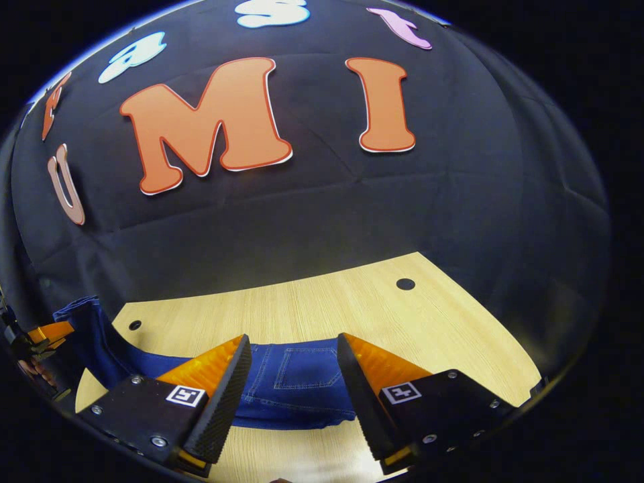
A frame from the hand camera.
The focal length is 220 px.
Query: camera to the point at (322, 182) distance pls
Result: About 48.8 centimetres.
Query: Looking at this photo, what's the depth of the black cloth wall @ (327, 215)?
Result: About 54.6 centimetres.
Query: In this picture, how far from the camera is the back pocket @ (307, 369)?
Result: Around 32.6 centimetres.
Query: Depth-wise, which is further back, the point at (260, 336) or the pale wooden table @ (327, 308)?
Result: The pale wooden table @ (327, 308).
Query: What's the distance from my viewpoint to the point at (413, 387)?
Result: Somewhere near 6.8 centimetres.
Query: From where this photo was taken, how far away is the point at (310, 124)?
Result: 39.8 centimetres from the camera.
